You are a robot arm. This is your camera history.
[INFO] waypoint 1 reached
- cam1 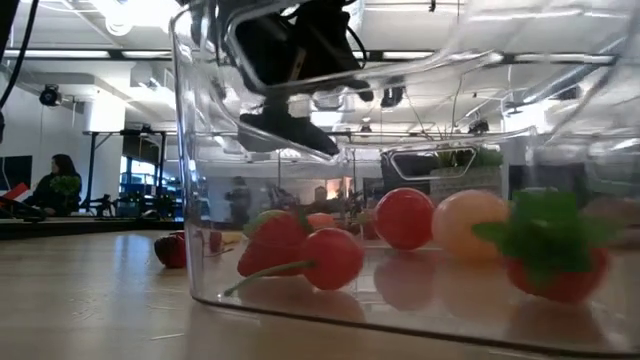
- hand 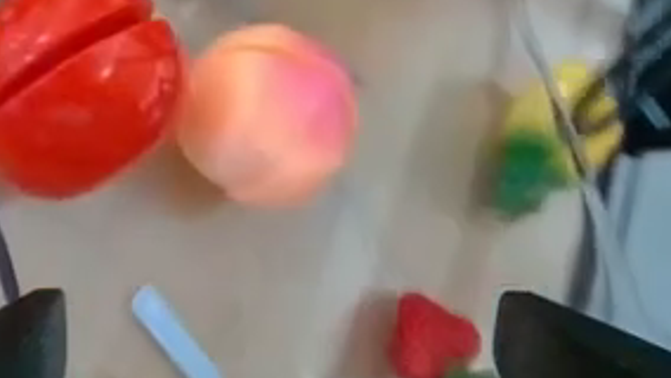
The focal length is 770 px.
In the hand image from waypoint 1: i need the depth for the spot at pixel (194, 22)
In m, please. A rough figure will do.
It's 0.24m away.
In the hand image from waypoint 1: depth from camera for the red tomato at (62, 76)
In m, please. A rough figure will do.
Looks like 0.15m.
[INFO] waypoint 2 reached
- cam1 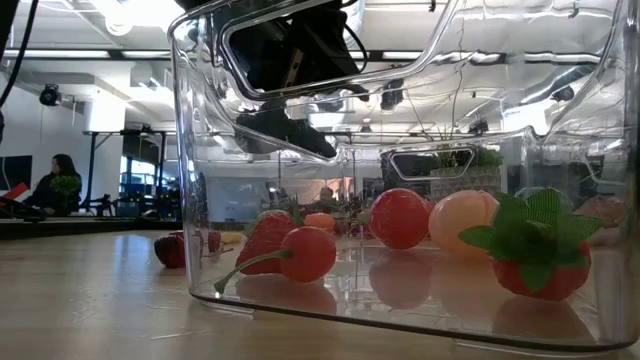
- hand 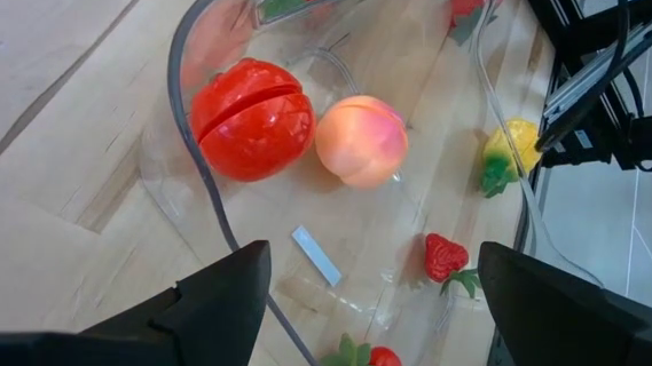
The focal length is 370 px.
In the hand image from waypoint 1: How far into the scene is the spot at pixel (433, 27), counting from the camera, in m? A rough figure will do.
Looks like 0.34m.
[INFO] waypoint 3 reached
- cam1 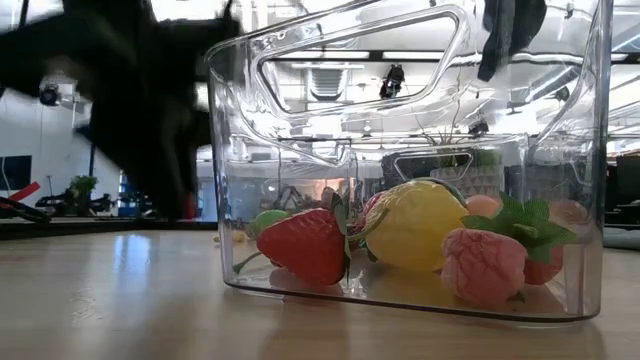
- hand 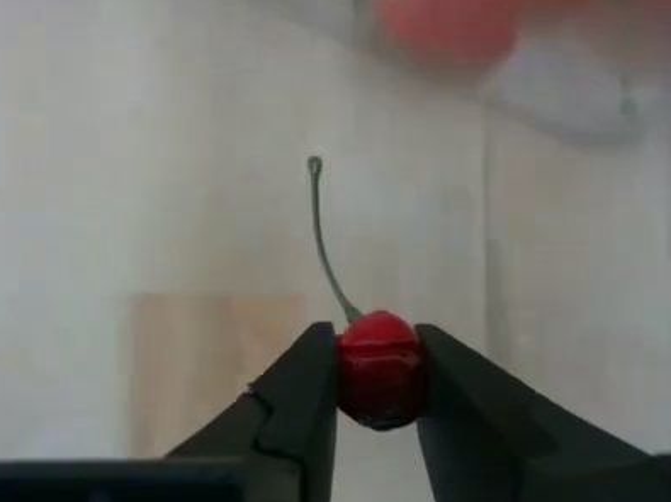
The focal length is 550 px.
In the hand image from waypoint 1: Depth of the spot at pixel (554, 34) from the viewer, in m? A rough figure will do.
0.42m from the camera.
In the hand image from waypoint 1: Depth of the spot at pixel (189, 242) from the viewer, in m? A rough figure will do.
Roughly 0.23m from the viewpoint.
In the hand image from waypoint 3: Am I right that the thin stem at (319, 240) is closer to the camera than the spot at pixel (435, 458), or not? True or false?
false
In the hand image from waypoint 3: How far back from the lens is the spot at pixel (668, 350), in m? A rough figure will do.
0.14m, roughly.
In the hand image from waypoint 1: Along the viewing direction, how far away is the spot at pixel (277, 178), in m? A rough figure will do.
About 0.21m.
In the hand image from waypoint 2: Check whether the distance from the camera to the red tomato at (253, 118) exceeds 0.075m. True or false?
true
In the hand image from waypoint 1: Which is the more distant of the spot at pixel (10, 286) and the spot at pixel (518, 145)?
The spot at pixel (518, 145), by depth.
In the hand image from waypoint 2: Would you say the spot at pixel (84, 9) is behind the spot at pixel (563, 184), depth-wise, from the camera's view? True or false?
false
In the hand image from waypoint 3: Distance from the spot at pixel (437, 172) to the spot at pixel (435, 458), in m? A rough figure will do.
My estimate is 0.07m.
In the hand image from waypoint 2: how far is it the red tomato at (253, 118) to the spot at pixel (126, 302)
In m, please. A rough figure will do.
Just about 0.10m.
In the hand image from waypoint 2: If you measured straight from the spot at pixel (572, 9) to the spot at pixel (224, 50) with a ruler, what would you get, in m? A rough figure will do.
~0.46m
